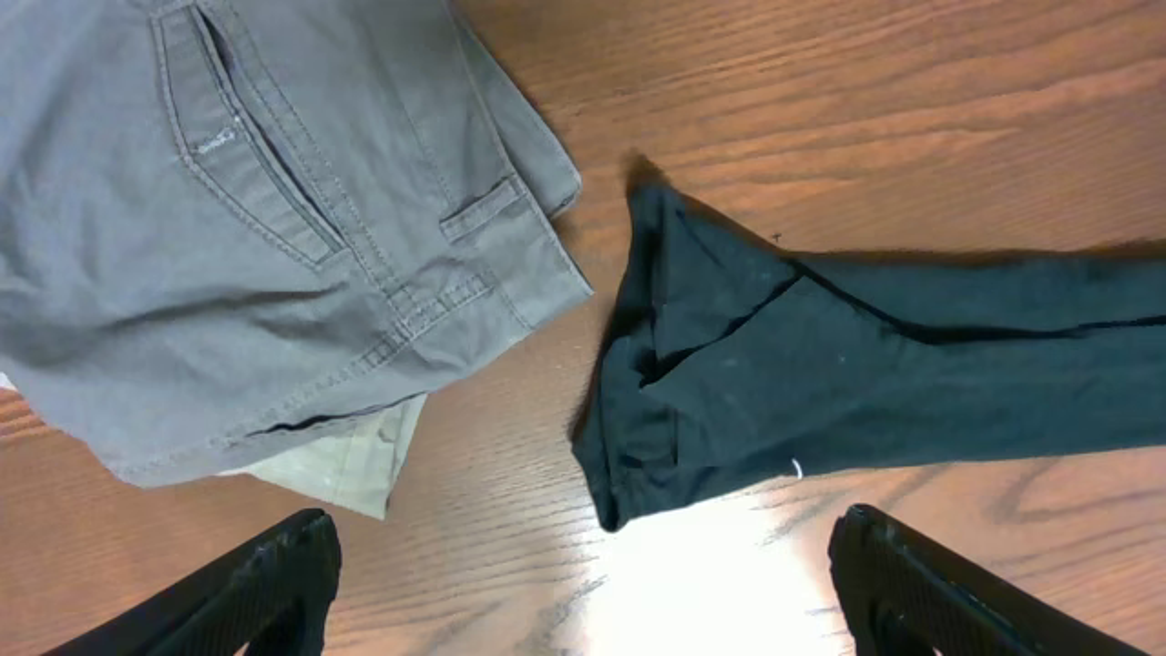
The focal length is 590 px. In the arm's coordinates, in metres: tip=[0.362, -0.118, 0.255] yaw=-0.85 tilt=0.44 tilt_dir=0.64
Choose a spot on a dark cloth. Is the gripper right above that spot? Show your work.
Dark cloth: at (828, 363)
Going straight down, the gripper lands at: (569, 376)
Gap right in the image ≈ 0.150 m
Gap up in the image ≈ 0.010 m
Image right, in the arm's axes = (cos(yaw), sin(yaw)) = (cos(-0.85), sin(-0.85)) = (0.660, -0.751)
Image up, in the arm's axes = (-sin(yaw), cos(yaw)) = (0.751, 0.660)
Move = gap right × image right + gap up × image up = 0.150 × (0.660, -0.751) + 0.010 × (0.751, 0.660) = (0.107, -0.106) m
Goal = tip + move = (0.362, -0.118) + (0.107, -0.106) = (0.469, -0.224) m
Length of the move = √(0.107² + (-0.106)²) = 0.151 m
Lined up (within 0.02 m)? 0.151 ≥ 0.02, so no
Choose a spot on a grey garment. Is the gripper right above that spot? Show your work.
Grey garment: at (288, 174)
Going straight down, the gripper lands at: (569, 376)
Gap right in the image ≈ -0.122 m
Gap up in the image ≈ 0.097 m
Image right, in the arm's axes = (cos(yaw), sin(yaw)) = (cos(-0.85), sin(-0.85)) = (0.660, -0.751)
Image up, in the arm's axes = (-sin(yaw), cos(yaw)) = (0.751, 0.660)
Move = gap right × image right + gap up × image up = -0.122 × (0.660, -0.751) + 0.097 × (0.751, 0.660) = (-0.008, 0.156) m
Goal = tip + move = (0.362, -0.118) + (-0.008, 0.156) = (0.354, 0.038) m
Length of the move = √((-0.008)² + 0.156²) = 0.156 m
Lined up (within 0.02 m)? 0.156 ≥ 0.02, so no
